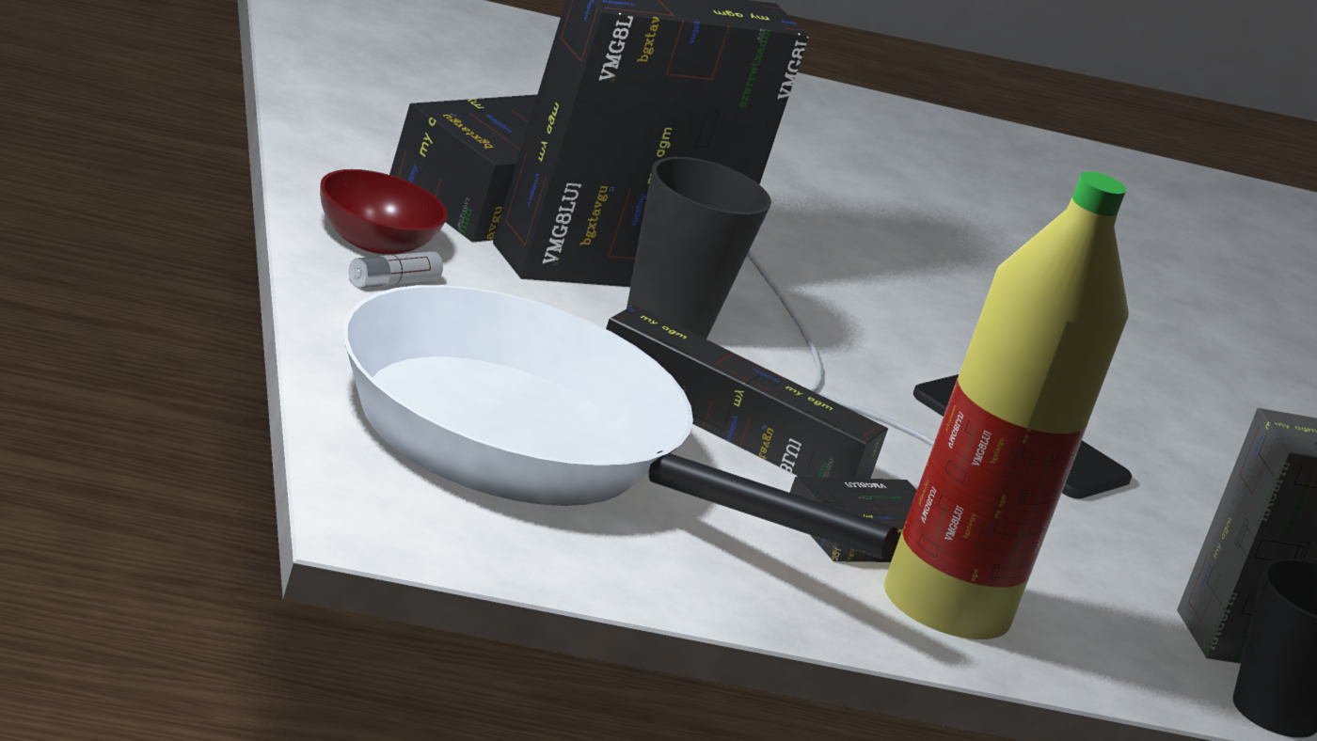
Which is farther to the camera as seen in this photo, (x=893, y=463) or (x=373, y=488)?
(x=893, y=463)

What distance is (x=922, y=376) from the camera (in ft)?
9.535

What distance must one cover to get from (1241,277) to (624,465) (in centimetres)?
92.0

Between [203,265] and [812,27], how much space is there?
1487 mm

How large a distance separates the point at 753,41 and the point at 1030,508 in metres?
0.484

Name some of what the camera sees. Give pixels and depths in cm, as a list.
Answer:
- cup (694, 240): 278.5 cm
- bottle (1014, 422): 248.3 cm

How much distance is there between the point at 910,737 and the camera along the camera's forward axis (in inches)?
146.66

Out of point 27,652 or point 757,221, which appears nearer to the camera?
point 757,221

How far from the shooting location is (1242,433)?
117.53 inches

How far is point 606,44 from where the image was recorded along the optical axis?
2780 millimetres

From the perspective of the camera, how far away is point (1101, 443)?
2.892m

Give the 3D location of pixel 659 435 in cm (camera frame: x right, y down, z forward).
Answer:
(0.1, 4.4, 263.1)

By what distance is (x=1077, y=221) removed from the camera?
2458mm

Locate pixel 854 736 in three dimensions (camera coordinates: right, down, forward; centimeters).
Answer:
(18.4, 34.4, 369.5)

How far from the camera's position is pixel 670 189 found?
9.124 ft

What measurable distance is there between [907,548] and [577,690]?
3.637ft

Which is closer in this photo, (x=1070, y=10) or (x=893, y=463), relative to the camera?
(x=893, y=463)

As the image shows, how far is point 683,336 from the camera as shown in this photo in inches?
107.57
